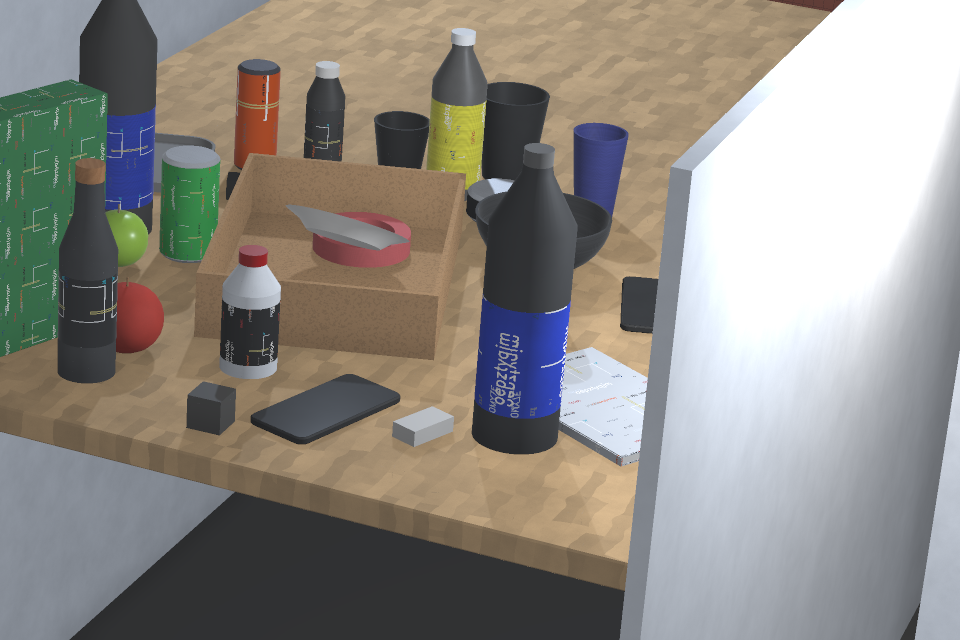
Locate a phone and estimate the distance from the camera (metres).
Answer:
(325,409), 2.832 metres

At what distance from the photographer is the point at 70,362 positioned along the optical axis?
2.86 meters

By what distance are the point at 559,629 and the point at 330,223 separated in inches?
45.77

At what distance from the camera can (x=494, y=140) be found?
3.46m

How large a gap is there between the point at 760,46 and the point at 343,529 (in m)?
0.98

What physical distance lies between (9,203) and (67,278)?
10.2 centimetres

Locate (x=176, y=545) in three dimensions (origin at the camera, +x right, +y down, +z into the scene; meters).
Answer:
(-0.462, 0.343, 4.229)

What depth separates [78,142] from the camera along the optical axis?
289.7 centimetres

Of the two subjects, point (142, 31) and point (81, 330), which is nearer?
point (81, 330)

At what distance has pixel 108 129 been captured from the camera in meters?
3.17

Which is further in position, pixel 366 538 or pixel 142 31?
pixel 366 538

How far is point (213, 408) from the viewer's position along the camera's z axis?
2769 mm

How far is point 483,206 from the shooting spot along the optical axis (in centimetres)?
326.3

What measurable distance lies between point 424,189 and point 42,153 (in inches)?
23.18

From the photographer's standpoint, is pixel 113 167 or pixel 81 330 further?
pixel 113 167

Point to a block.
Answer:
(423,426)

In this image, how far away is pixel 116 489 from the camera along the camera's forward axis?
3991mm

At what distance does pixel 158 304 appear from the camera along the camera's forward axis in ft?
9.60

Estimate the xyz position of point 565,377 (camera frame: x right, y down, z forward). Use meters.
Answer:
(0.091, 0.061, 2.943)
